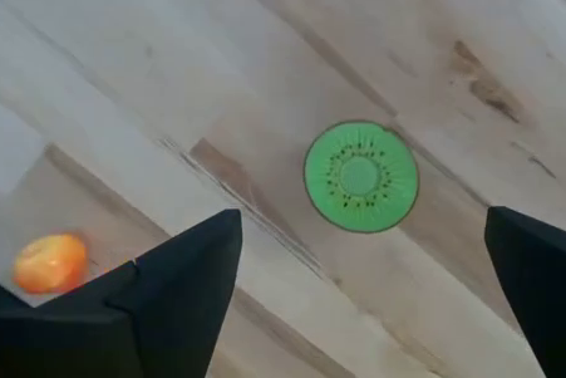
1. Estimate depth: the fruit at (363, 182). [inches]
~6.8 inches
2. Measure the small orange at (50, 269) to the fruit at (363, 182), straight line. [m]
~0.161 meters
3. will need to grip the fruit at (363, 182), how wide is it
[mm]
~48 millimeters
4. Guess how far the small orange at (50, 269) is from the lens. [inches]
~7.9 inches
